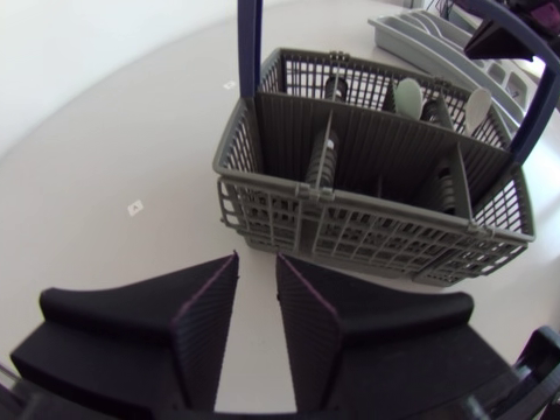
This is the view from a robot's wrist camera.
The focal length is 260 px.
point-to-point distance the surface at [273, 30]–the surface at [215, 15]	17.2cm.
far object the surface at [55, 85] vs the surface at [215, 15]	The surface at [215, 15].
depth at the surface at [125, 203]	27.0cm.
camera range to the surface at [419, 272]	19.7cm.
the surface at [273, 30] depth estimate	47.6cm.
